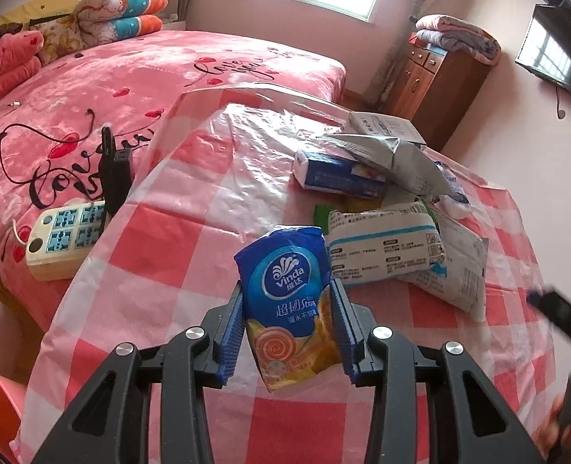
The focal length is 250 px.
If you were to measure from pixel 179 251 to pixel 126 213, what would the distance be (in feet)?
0.183

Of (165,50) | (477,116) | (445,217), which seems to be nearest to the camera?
(445,217)

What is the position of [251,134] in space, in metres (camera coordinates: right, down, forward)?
(-0.038, -0.106, 0.253)

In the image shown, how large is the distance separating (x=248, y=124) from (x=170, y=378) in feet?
0.871

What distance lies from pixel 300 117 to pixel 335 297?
273 millimetres

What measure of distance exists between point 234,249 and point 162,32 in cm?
203.2

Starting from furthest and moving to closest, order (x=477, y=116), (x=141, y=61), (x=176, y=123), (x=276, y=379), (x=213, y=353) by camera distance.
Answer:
1. (x=477, y=116)
2. (x=141, y=61)
3. (x=176, y=123)
4. (x=276, y=379)
5. (x=213, y=353)

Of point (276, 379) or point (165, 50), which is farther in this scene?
point (165, 50)

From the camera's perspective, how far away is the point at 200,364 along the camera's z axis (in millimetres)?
67

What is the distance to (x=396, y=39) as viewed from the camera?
162.6 centimetres

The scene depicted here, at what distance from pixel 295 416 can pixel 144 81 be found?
809 millimetres

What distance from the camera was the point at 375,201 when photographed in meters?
0.206

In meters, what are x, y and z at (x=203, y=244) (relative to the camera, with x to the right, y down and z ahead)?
(-0.057, 0.009, 0.163)

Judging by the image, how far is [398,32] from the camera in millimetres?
1566

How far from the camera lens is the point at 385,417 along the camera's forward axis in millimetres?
44

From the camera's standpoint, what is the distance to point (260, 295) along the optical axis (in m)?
0.107

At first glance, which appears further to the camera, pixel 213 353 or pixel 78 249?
pixel 78 249

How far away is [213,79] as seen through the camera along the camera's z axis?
580 mm

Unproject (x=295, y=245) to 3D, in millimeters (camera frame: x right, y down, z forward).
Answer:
(5, 6, 117)

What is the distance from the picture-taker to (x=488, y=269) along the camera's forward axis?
226 mm

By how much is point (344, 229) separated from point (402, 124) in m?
0.252

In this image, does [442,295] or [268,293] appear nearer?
[268,293]

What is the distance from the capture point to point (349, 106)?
198.1cm
